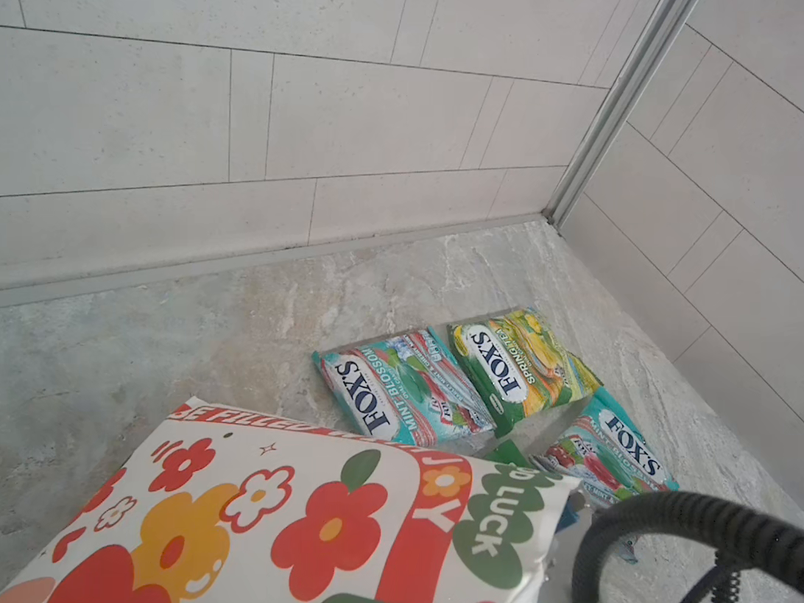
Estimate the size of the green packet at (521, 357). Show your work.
True size ≈ 13.0 cm
Endpoints: (500, 313), (546, 408)
Size in the image = √((546 − 500)² + (408 − 313)²) = 106 px
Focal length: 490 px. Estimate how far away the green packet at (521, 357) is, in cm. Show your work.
Depth = focal length × true size ÷ size in the image = 490 × 13.0 ÷ 106 = 60.1 cm
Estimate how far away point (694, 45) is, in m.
0.681
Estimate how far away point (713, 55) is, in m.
0.667
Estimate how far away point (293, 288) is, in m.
0.546
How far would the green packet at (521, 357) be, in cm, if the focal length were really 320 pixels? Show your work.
Depth = focal length × true size ÷ size in the image = 320 × 13.0 ÷ 106 = 39.2 cm
